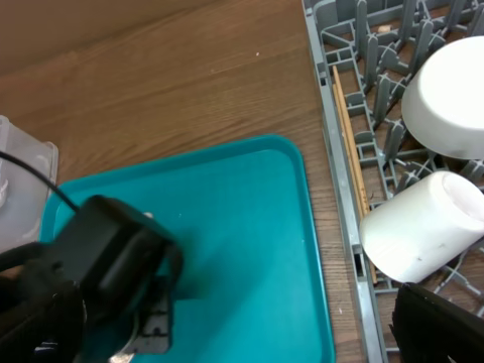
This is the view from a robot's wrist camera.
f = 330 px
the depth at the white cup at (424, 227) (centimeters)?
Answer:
25.1 cm
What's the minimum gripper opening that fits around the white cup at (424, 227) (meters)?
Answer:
0.063 m
